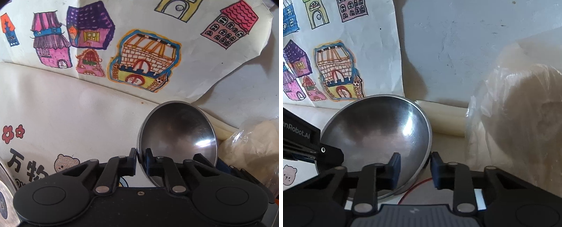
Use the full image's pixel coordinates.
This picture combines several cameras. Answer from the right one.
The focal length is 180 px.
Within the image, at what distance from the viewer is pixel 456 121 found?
0.201 meters

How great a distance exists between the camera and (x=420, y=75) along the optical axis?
198mm

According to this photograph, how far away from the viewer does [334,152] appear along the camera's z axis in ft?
0.478

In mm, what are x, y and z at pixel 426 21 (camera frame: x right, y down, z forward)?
(5, -87, 149)

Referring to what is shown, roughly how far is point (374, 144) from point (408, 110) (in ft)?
0.167

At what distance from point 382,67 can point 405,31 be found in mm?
54

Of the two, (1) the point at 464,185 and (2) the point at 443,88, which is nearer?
(1) the point at 464,185

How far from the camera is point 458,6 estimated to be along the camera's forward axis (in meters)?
0.133

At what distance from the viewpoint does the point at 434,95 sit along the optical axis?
215 mm

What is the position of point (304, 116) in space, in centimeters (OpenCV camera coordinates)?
(-21.5, 0.4, 26.7)

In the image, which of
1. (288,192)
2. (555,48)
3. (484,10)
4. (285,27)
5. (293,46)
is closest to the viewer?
(288,192)

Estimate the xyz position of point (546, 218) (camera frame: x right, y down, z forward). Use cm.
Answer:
(4.4, 3.7, 4.1)

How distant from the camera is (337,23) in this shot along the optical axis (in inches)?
6.36

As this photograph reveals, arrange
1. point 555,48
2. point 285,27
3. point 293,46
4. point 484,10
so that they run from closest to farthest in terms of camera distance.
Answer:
1. point 555,48
2. point 484,10
3. point 285,27
4. point 293,46

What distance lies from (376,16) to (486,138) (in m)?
0.150

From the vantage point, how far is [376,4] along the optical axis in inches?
5.60

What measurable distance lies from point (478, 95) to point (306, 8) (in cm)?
21.1

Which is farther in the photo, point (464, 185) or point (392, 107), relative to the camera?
point (392, 107)

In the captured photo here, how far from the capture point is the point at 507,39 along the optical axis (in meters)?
0.144

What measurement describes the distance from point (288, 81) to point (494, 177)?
13.51 inches

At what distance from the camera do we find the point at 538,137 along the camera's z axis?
81 millimetres

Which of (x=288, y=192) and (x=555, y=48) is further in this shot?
(x=555, y=48)

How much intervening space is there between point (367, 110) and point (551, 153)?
0.171 meters
